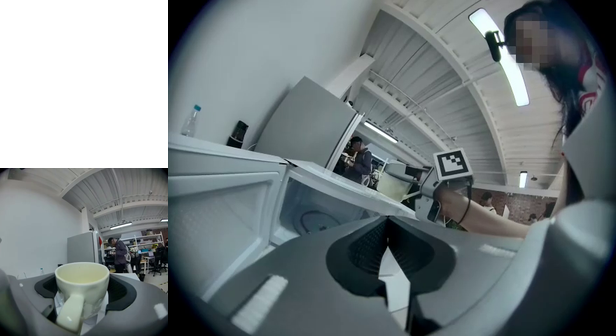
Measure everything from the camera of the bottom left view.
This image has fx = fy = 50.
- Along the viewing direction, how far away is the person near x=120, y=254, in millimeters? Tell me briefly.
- The range from the camera to the person near x=120, y=254 is 989 millimeters.
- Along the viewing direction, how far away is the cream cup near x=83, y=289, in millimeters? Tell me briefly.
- The range from the camera to the cream cup near x=83, y=289 is 46 millimeters.
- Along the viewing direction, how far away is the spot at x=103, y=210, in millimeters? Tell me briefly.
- The range from the camera to the spot at x=103, y=210 is 1570 millimeters.
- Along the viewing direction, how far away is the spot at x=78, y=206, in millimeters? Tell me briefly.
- The range from the camera to the spot at x=78, y=206 is 1417 millimeters.
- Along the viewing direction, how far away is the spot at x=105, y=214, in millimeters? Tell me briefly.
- The range from the camera to the spot at x=105, y=214 is 1613 millimeters.
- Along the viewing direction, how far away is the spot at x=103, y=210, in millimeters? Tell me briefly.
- The range from the camera to the spot at x=103, y=210 is 1573 millimeters.
